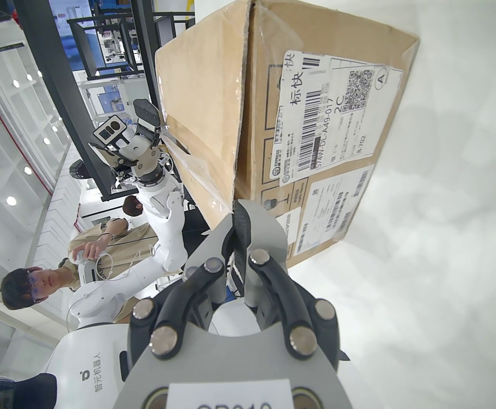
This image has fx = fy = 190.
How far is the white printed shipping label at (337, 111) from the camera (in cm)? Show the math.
Actual size ~ 8.2 cm
Edges: (330, 168), (344, 58)
Size in the image = sqrt((344 - 330)**2 + (168 - 58)**2) = 111 px
Distance = focal length * actual size / size in the image = 190 * 8.2 / 111 = 14.0 cm
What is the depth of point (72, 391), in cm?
34.0
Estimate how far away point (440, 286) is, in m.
0.173
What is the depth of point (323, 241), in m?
0.241
